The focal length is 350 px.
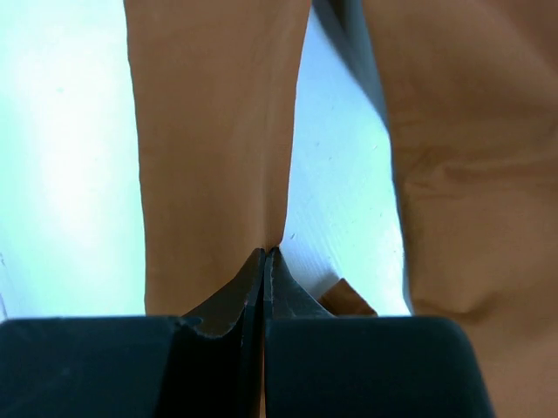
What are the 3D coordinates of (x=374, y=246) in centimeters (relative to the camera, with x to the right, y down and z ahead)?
(6.8, 2.6, 25.1)

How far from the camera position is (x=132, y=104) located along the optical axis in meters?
0.285

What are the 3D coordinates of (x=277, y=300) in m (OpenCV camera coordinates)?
(-0.001, 0.023, 0.089)

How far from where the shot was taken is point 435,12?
0.743 ft

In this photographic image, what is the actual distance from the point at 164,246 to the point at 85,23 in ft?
0.680

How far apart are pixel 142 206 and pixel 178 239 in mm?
42

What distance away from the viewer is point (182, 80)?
27.4 cm

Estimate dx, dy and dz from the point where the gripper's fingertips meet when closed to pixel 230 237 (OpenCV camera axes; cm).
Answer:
(-3.2, 0.0, 10.6)

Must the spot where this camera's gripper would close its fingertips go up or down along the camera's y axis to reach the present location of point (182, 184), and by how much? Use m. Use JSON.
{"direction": "up", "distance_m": 0.041}

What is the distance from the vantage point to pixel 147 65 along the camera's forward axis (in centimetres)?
28.1

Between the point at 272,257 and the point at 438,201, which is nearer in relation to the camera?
the point at 272,257

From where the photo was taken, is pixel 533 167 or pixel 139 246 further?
pixel 139 246

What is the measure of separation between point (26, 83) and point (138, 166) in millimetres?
134

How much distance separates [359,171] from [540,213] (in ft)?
0.403

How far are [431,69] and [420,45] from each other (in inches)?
0.68

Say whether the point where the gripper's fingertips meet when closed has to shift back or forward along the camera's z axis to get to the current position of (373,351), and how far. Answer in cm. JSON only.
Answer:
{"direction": "back", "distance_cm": 11.7}

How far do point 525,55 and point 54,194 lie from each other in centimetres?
37.0

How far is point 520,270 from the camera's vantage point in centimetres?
22.9

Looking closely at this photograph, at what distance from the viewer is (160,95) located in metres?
0.278

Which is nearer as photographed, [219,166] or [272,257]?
[272,257]

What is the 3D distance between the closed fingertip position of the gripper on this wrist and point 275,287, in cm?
5.0

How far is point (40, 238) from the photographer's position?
292mm

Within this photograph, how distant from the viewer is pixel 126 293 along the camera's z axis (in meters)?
0.278

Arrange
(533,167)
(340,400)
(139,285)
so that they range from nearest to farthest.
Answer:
(340,400), (533,167), (139,285)

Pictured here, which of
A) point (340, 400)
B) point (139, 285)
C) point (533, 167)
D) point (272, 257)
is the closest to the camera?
point (340, 400)

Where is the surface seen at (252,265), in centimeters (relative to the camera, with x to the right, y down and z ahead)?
(-1.0, 1.9, 12.3)

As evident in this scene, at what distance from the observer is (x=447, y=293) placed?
0.234 m
